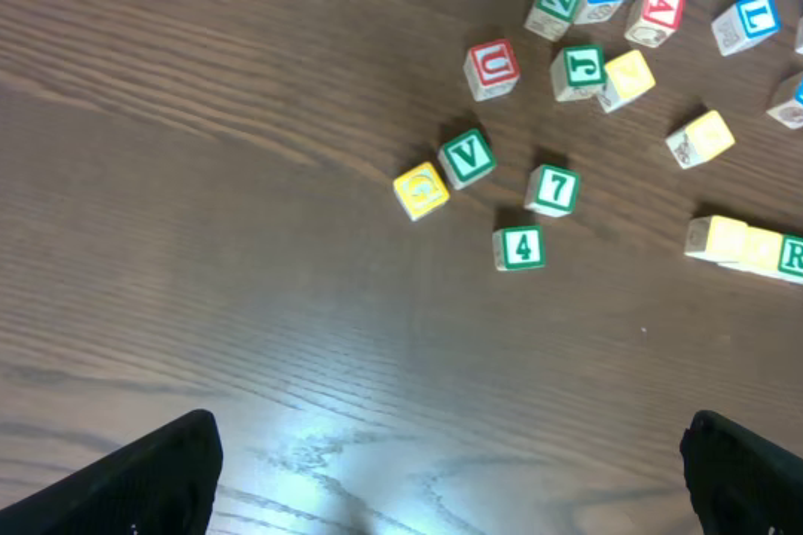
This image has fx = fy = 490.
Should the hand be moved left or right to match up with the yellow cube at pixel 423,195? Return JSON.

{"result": "left"}

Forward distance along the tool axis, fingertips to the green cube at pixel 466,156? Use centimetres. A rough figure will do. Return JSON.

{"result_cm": 27}

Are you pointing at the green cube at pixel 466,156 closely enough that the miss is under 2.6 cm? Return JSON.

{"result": true}

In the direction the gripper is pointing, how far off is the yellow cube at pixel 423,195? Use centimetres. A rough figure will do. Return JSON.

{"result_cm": 26}

